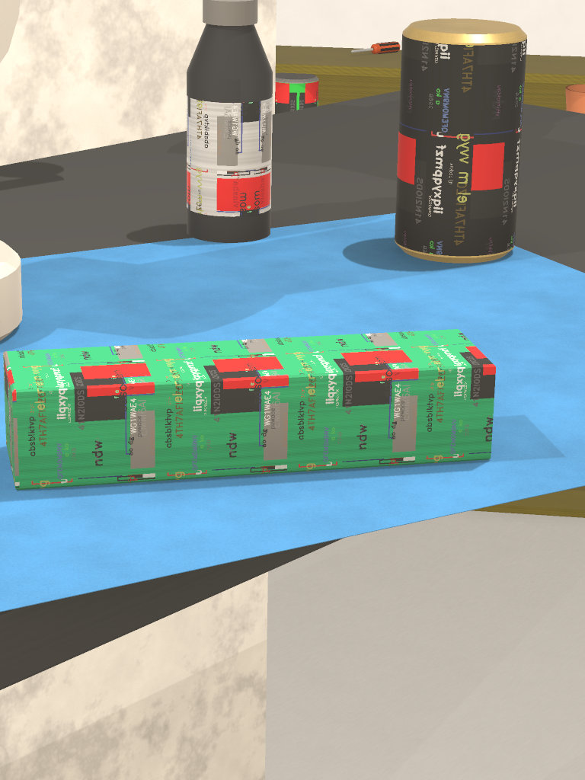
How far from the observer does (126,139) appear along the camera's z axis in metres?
1.52

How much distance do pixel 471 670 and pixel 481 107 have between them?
1.55 meters

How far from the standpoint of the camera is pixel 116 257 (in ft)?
3.26

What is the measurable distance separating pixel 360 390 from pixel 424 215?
30.7 cm

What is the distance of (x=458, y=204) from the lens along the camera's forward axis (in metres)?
0.98

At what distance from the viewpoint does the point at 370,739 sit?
2.25 meters

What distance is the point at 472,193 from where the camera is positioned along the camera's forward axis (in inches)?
38.51

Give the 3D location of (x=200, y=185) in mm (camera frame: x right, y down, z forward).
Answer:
(-51, -113, 1021)

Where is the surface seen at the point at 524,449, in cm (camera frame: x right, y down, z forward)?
(9.2, 2.4, 73.2)

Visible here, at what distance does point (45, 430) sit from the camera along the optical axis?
677mm

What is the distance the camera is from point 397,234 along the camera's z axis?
1.01 meters

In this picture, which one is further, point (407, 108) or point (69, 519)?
point (407, 108)

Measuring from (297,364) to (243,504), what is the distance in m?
0.06

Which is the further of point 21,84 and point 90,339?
point 21,84

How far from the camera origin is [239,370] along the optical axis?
695 millimetres

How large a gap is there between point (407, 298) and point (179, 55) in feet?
2.20

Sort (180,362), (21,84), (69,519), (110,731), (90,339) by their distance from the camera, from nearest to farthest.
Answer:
(69,519) → (180,362) → (90,339) → (21,84) → (110,731)
